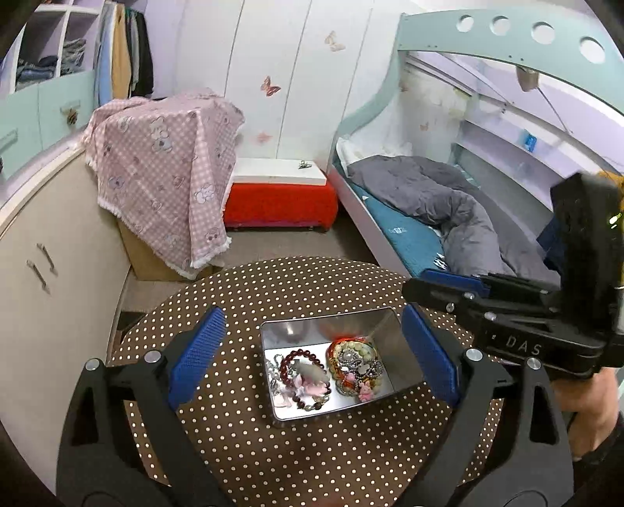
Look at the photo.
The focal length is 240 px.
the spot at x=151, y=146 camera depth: 654 millimeters.
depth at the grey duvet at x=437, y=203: 1059 millimeters.
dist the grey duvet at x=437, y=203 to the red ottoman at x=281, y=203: 855 millimeters.
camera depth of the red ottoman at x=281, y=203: 1381 millimeters.
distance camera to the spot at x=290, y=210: 1428 millimeters.
